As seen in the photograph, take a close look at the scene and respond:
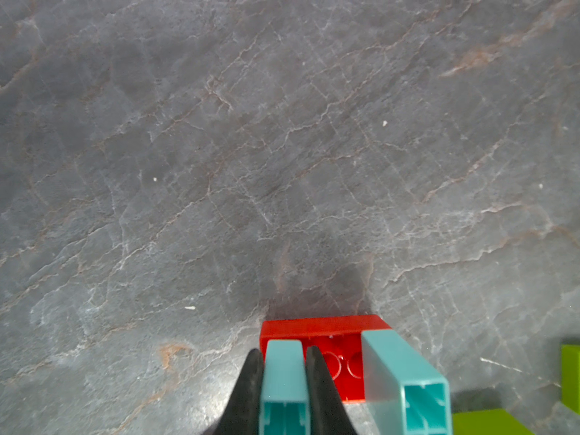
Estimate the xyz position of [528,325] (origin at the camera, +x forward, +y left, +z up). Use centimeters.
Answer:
(14.4, -13.7, -5.8)

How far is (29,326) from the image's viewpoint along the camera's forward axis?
0.438 feet

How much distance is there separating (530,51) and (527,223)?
0.095 metres

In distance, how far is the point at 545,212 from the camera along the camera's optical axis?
0.146 meters

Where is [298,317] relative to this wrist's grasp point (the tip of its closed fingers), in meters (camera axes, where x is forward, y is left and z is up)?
(0.044, -0.006, -0.003)

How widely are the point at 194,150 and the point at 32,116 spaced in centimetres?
9.7

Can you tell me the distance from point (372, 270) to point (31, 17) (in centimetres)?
24.3

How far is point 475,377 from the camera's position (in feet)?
0.465

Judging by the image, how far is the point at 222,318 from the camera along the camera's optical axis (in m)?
0.138

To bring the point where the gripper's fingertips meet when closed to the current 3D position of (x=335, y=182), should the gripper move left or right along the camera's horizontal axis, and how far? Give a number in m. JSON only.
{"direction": "right", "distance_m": 0.028}

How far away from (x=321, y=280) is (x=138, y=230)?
4.27 inches

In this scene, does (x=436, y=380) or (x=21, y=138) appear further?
(x=21, y=138)

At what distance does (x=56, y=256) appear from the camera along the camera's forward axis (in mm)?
135

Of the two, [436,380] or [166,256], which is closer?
[436,380]

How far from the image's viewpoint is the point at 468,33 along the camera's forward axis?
147 millimetres

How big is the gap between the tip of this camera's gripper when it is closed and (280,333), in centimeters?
2.4

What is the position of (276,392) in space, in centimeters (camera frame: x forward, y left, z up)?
(6.9, 0.4, -4.6)

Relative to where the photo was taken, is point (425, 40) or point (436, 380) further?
point (425, 40)

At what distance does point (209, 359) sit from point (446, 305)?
0.454ft

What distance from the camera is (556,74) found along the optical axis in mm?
148

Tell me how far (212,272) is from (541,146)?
204 millimetres

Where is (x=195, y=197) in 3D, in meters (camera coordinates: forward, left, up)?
(0.139, 0.055, 0.011)

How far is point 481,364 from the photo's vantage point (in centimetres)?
14.2

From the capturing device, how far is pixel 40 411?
0.435 feet

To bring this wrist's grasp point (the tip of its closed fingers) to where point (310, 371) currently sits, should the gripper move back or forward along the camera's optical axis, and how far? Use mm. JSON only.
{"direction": "back", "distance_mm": 20}
